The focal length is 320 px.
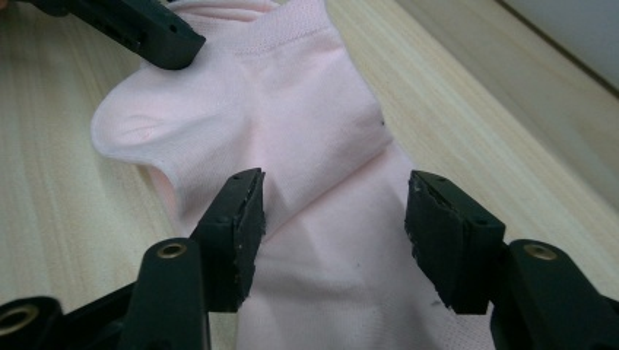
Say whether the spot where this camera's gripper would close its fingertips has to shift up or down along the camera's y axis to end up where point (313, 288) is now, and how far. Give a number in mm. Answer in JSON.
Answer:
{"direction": "down", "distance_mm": 31}

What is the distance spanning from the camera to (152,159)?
0.091 metres

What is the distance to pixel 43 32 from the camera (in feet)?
0.495

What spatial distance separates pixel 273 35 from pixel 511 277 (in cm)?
10.5

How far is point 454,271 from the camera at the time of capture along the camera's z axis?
0.226 feet

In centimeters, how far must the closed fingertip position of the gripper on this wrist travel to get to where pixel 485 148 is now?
6.4

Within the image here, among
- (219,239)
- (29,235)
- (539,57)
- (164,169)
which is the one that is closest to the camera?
(219,239)

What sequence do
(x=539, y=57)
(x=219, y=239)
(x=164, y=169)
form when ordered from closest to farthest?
(x=219, y=239)
(x=164, y=169)
(x=539, y=57)

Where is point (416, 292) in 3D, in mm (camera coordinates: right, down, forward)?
(35, 39, 103)

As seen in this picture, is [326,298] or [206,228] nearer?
[206,228]

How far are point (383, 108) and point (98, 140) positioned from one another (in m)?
0.106

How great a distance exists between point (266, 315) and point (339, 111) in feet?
0.227

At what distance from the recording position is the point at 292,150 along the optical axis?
0.100 m

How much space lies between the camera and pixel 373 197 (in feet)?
0.362

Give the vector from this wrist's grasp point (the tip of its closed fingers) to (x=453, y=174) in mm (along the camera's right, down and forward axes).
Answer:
(46, -7, 8)

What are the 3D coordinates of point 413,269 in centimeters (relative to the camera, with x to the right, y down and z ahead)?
(3.5, 3.2, 10.6)

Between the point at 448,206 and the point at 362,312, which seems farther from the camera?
the point at 362,312

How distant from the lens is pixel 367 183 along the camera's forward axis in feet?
0.345

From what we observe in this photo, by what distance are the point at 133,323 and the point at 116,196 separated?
86 mm

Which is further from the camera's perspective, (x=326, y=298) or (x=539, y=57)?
(x=539, y=57)

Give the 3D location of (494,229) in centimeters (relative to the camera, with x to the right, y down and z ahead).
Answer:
(3.8, 1.1, 6.4)

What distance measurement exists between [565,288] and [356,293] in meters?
0.060

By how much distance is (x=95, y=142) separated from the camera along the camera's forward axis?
0.350 ft

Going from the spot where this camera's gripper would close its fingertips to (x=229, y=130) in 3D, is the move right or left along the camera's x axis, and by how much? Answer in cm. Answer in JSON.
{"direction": "left", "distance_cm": 3.4}

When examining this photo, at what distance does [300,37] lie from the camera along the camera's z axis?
0.112 meters

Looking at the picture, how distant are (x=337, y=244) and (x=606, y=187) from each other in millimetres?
102

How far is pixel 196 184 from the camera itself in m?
0.092
